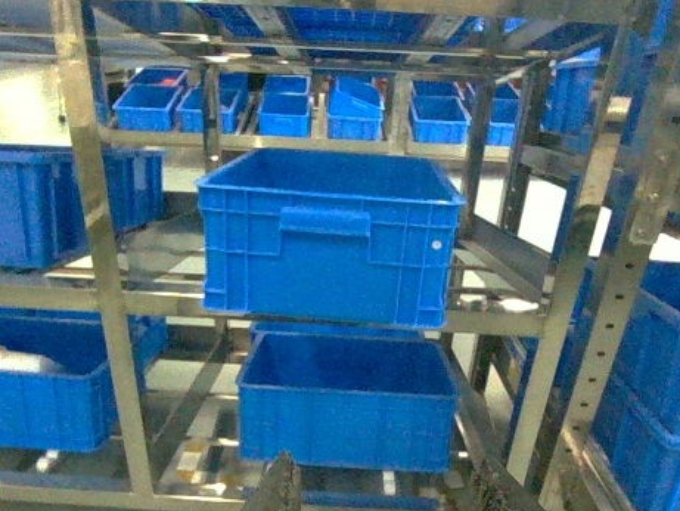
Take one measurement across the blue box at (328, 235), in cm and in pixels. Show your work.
Real size ≈ 30.4 cm
Opposite edges: (205, 225), (453, 246)
Size in the image = sqrt((453 - 205)^2 + (246 - 225)^2) = 249 px
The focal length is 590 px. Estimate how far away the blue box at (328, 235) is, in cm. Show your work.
Distance from the camera = focal length * real size / size in the image = 590 * 30.4 / 249 = 72.0 cm
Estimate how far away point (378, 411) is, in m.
1.096
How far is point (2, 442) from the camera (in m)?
1.173
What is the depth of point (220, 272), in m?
0.744
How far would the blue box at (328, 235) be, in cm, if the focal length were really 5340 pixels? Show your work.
Distance from the camera = focal length * real size / size in the image = 5340 * 30.4 / 249 = 652.0 cm
